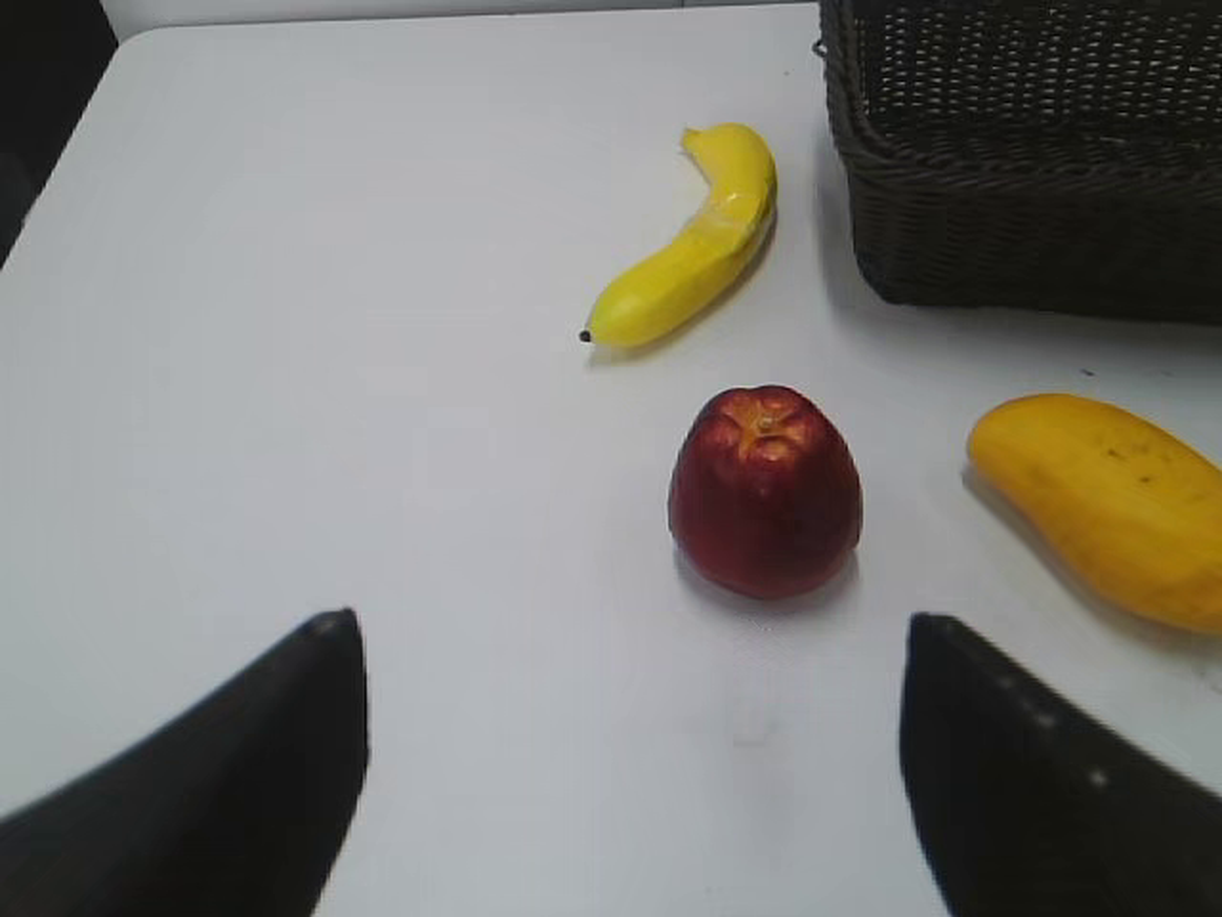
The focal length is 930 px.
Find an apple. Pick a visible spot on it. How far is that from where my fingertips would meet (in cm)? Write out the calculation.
Where the fingertips would meet: at (633, 684), depth ≈ 12.0 cm
Apple: at (764, 490), depth ≈ 30.8 cm
Ahead = object depth − fingertip depth = 30.8 − 12.0 = 18.8 cm
Right of the fingertips ≈ 4.7 cm
Down from the fingertips ≈ -1.3 cm
Distance = √(ahead² + right² + down²) = √(18.8² + 4.7² + (-1.3)²) = 19.4 cm
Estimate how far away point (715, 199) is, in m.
0.476
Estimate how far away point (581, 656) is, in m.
0.358
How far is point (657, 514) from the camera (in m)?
0.400
